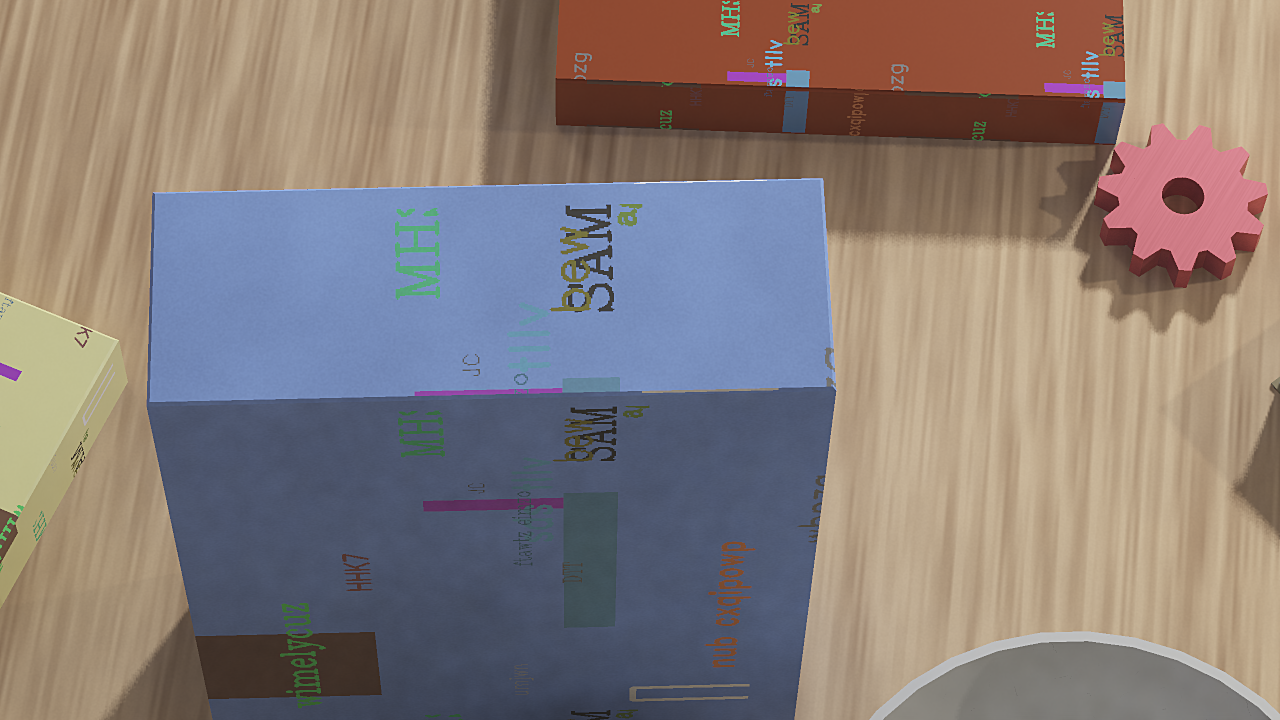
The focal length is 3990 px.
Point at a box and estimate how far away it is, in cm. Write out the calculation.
Location: (495, 445)
Endpoints: (158, 462), (828, 448)
Size in the image = √((828 − 158)² + (462 − 448)²) = 670 px
Physical size ≈ 16.5 cm
Distance from the camera = focal length × physical size / size in the image = 3990 × 16.5 / 670 = 98.3 cm
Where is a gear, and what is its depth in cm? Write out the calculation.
Location: (1169, 229)
Endpoints: (1099, 181), (1262, 227)
Size in the image = √((1262 − 1099)² + (227 − 181)²) = 169 px
Physical size ≈ 5.2 cm
Distance from the camera = focal length × physical size / size in the image = 3990 × 5.2 / 169 = 122.8 cm
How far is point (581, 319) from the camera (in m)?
0.966
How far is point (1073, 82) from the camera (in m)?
1.227
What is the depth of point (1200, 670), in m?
1.114
